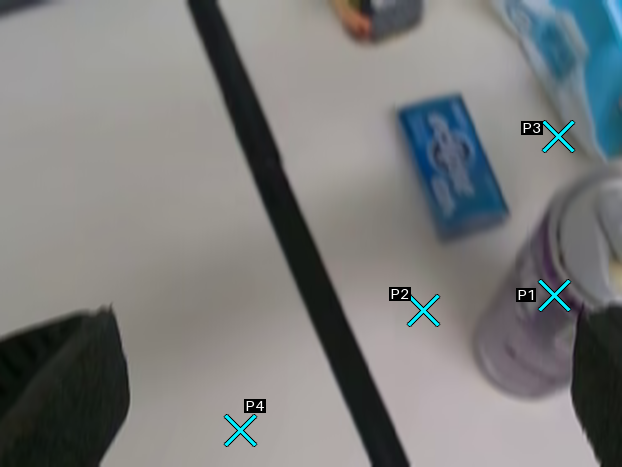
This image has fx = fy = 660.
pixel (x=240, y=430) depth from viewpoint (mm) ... 329
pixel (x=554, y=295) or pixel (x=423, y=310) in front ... pixel (x=554, y=295)
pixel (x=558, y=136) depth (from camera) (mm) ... 374
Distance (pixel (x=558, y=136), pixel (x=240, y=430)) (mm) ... 242
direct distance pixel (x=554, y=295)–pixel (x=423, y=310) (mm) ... 142
